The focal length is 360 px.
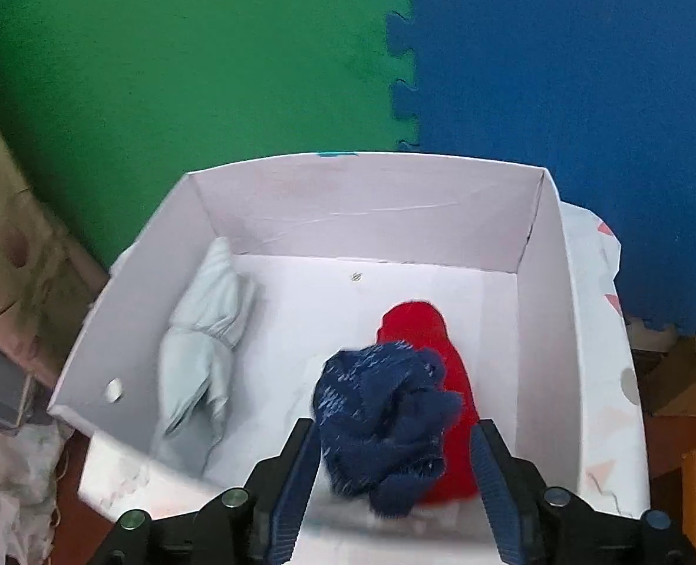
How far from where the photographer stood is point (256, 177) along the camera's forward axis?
0.29 meters

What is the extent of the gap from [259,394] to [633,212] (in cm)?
45.3

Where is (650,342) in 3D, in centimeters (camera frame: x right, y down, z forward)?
(58.3, 9.3, 50.8)

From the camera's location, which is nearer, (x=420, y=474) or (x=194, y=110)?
(x=420, y=474)

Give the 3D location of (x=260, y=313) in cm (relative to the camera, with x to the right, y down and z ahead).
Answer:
(-7.9, 2.6, 31.8)

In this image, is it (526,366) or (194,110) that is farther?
(194,110)

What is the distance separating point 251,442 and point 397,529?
125 millimetres

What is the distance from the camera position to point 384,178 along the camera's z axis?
26.0 cm

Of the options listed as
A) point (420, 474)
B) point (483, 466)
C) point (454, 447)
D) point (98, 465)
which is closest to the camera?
point (483, 466)

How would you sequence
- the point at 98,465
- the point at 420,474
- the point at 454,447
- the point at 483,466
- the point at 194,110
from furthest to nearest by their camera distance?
1. the point at 194,110
2. the point at 98,465
3. the point at 454,447
4. the point at 420,474
5. the point at 483,466

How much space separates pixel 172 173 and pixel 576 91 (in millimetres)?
517

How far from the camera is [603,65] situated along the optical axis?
8.91 inches

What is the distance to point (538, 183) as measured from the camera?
0.22 meters

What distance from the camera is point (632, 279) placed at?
40.1 cm

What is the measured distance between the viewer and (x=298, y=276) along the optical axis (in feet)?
1.10

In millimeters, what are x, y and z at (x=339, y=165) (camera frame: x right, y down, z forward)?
(-8, -88, 261)

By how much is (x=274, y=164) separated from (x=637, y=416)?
348mm

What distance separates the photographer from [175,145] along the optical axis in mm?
435

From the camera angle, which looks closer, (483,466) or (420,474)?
(483,466)

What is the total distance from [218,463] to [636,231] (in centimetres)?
52.0

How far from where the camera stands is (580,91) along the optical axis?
25.8 cm

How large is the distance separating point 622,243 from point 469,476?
38.9 cm

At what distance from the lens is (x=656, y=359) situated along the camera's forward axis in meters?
0.54
